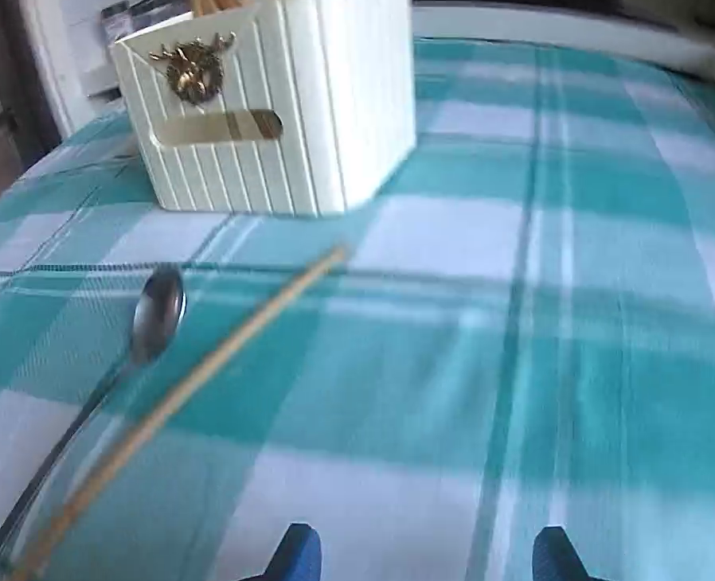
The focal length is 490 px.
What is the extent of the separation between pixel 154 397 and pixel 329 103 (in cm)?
15.8

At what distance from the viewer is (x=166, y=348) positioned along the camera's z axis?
21.1 cm

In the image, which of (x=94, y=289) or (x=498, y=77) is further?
(x=498, y=77)

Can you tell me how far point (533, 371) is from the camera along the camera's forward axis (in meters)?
0.17

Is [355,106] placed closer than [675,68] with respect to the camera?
Yes

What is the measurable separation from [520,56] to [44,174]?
0.58 meters

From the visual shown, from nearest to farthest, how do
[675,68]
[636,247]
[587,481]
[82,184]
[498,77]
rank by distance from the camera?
[587,481] < [636,247] < [82,184] < [498,77] < [675,68]

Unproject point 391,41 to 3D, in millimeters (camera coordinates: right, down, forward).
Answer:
(14, -148, 261)

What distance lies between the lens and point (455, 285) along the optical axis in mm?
215

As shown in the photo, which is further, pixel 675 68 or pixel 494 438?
pixel 675 68

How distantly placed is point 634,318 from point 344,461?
0.443ft

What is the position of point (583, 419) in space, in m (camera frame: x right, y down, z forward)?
(0.078, 0.043, 0.152)

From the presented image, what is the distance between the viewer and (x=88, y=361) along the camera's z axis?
21.5 cm

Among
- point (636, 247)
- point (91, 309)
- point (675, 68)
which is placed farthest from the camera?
point (675, 68)

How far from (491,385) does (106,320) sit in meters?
0.20

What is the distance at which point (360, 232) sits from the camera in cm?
25.8

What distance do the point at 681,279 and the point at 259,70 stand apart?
22.9 centimetres

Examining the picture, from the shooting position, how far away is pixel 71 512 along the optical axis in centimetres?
14.9

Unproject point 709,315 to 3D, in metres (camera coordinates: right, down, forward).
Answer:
(0.158, 0.003, 0.182)

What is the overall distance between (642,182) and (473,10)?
44.0 cm

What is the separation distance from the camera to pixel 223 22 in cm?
21.0

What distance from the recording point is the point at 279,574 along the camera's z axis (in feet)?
0.28

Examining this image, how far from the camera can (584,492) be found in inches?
5.16
